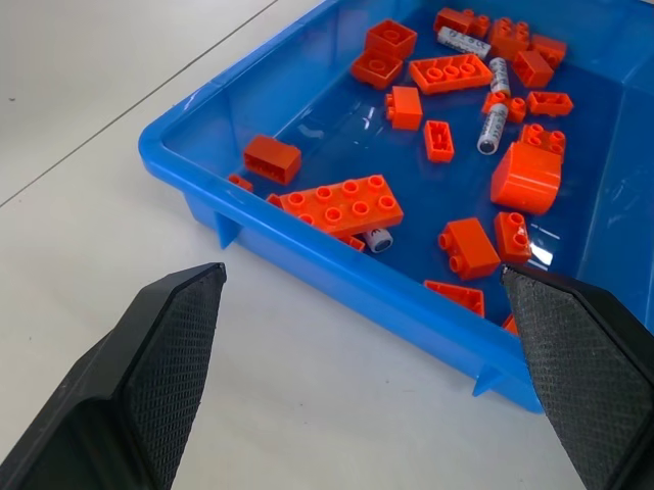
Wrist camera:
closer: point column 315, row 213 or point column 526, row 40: Point column 315, row 213
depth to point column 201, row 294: 8.8 centimetres
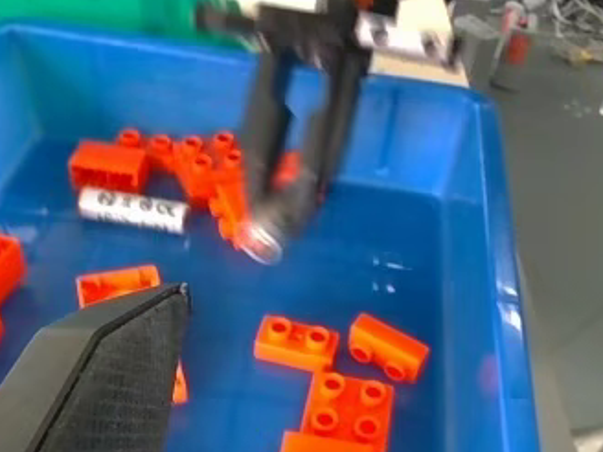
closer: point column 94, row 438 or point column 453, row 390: Point column 94, row 438
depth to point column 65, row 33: 34.7 centimetres
